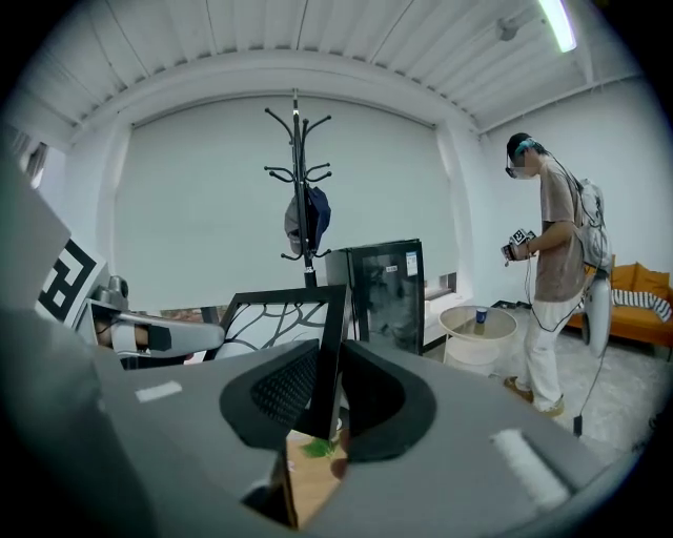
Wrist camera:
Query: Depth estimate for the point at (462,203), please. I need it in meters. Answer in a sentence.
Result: Looking through the camera, the point at (462,203) is about 1.37 m away.
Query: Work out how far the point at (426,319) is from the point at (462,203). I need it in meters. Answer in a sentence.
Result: A straight line from the point at (426,319) to the point at (462,203) would be 1.28 m long.
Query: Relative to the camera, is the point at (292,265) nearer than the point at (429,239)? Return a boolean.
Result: true
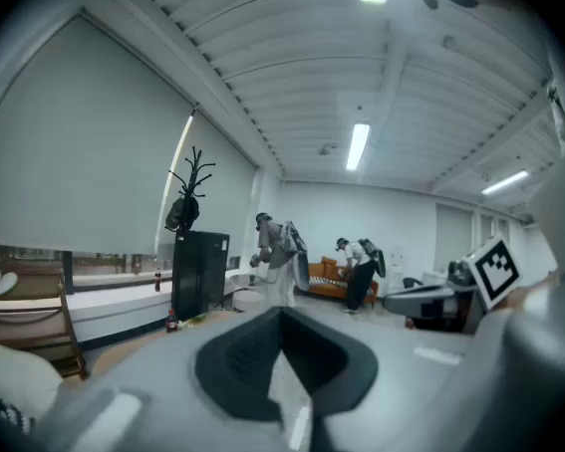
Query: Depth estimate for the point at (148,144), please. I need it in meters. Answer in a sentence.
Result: Looking through the camera, the point at (148,144) is about 0.98 m away.
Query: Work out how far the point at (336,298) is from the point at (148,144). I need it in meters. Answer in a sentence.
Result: A straight line from the point at (336,298) to the point at (148,144) would be 3.58 m long.
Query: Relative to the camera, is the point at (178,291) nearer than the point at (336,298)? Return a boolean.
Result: true
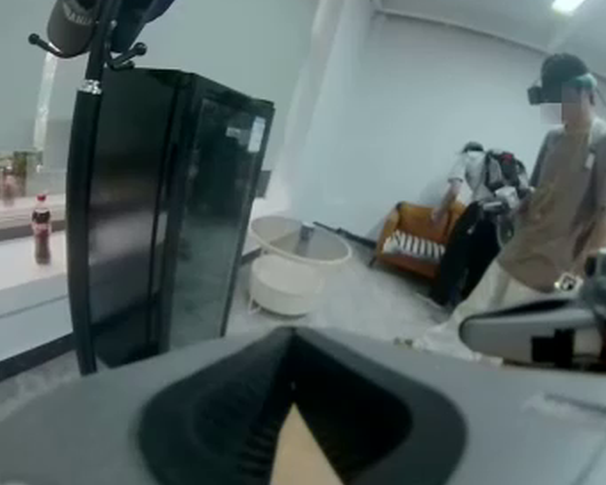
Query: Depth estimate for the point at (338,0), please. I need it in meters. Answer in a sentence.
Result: Looking through the camera, the point at (338,0) is about 1.52 m away.
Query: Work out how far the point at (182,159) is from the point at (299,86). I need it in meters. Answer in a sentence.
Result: A straight line from the point at (182,159) to the point at (299,86) would be 1.67 m long.
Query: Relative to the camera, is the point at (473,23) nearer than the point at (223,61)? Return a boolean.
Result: false
